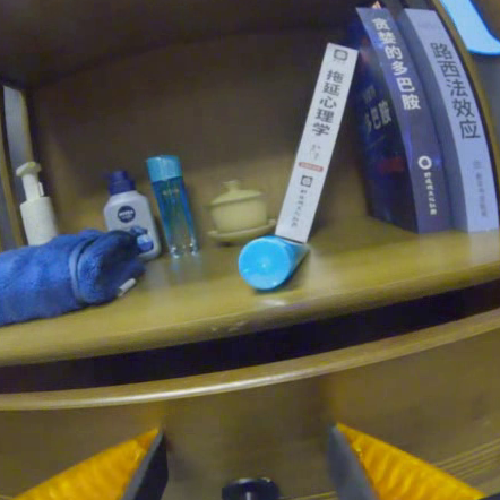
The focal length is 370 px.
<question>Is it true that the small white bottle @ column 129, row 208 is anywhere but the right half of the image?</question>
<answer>yes</answer>
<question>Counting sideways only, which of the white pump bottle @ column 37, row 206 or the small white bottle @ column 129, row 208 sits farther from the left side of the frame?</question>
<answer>the small white bottle</answer>
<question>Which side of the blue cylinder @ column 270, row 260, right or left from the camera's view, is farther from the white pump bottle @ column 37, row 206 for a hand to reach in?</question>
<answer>right</answer>
